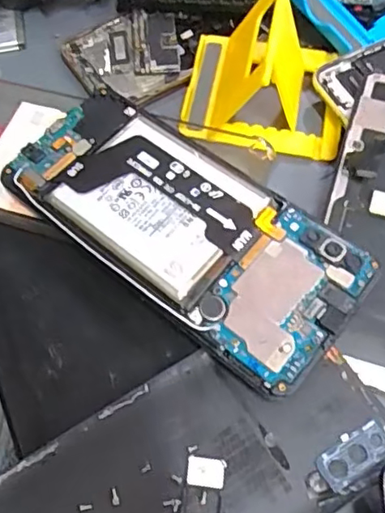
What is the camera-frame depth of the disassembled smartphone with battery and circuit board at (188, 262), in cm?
25.0
